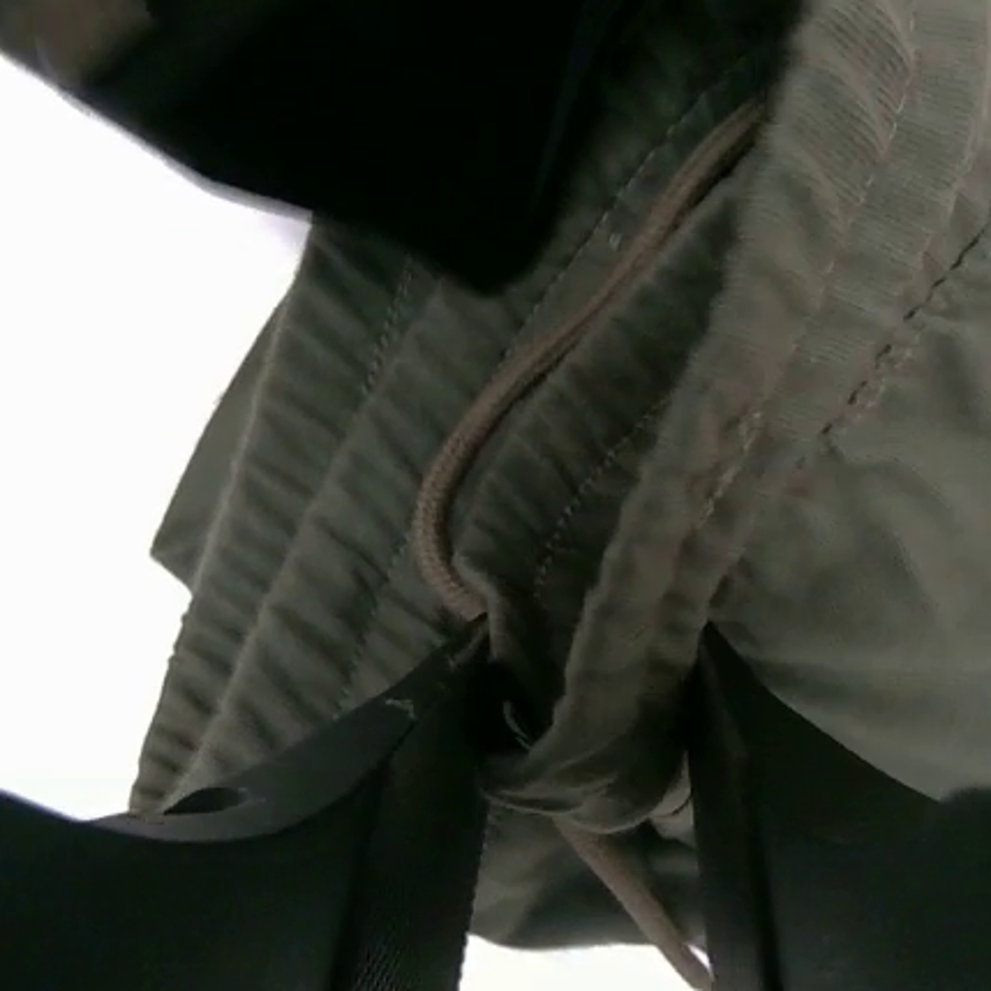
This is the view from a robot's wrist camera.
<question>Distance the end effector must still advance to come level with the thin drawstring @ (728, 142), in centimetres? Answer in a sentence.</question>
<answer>Moving straight along its axis, the tool tip reaches the level of the thin drawstring @ (728, 142) after 3.7 cm.</answer>
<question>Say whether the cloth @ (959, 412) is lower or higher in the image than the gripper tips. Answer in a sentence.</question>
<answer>The cloth @ (959, 412) is higher in the image.</answer>
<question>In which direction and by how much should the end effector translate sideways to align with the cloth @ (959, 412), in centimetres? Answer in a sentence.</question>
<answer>To be in line with the cloth @ (959, 412), the fingertips should slide 5.7 cm to the right.</answer>
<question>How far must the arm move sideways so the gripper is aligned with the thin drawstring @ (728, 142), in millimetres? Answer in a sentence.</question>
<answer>The lateral offset of the thin drawstring @ (728, 142) from the gripper fingertips is 19 mm to the right.</answer>
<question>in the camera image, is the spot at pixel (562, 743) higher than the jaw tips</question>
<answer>No.</answer>
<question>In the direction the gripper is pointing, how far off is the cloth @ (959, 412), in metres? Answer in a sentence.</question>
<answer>The cloth @ (959, 412) lies ahead of the gripper tips, along the gripper axis, by 0.022 m.</answer>
